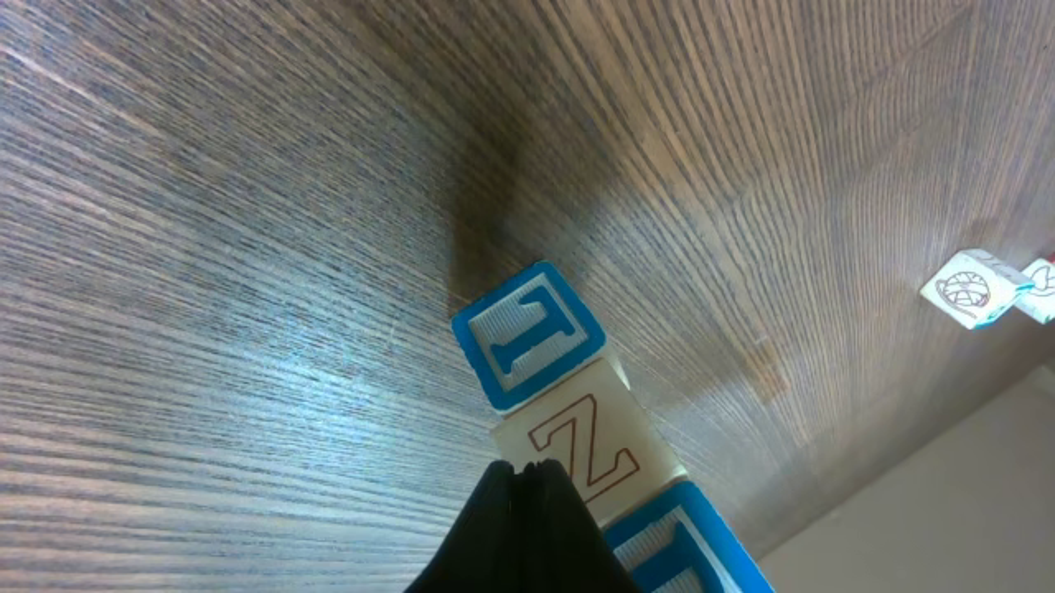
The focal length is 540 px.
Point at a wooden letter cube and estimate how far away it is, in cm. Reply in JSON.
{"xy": [584, 427], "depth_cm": 10.7}
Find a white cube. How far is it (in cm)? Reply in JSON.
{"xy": [976, 287], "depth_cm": 26.9}
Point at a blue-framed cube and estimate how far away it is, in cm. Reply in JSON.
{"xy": [529, 335], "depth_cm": 12.0}
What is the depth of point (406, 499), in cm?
18.8
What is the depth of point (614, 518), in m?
0.097
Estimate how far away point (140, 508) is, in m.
0.130
